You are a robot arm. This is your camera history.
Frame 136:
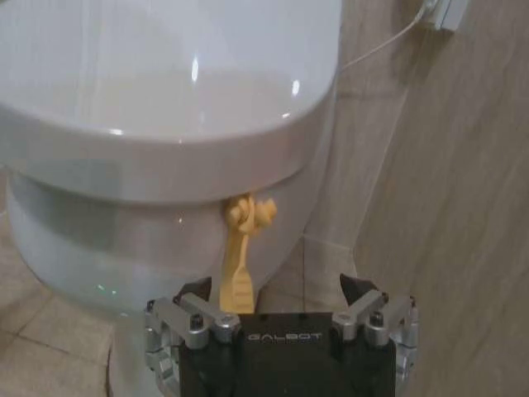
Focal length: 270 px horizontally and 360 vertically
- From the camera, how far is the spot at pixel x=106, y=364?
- 46.8 centimeters.
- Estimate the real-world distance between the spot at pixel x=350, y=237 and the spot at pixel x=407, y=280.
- 28.2 centimeters.
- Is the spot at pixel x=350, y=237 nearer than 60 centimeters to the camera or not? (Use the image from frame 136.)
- No.
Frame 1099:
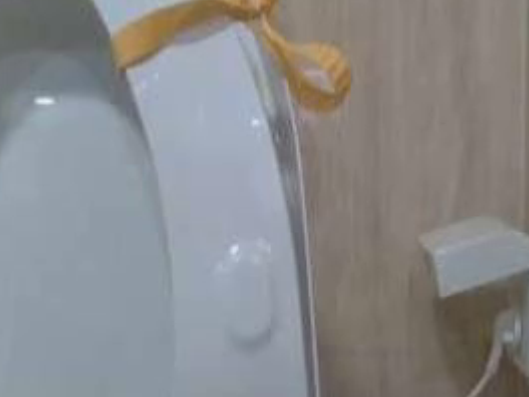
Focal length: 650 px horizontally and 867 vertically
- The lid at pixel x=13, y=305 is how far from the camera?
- 48.6 centimeters.
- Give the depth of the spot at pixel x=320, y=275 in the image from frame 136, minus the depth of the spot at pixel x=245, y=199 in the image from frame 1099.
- 40.8 centimeters.
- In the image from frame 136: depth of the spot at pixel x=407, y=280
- 65.8 centimeters.
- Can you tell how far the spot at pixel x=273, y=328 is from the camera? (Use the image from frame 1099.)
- 39.9 centimeters.
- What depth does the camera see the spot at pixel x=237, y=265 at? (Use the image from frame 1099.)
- 40.5 centimeters.
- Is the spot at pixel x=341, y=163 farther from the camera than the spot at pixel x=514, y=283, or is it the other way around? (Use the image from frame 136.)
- The spot at pixel x=341, y=163.
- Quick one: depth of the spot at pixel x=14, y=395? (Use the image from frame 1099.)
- 48.0 centimeters.
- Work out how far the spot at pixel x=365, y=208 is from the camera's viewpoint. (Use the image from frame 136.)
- 88.8 centimeters.
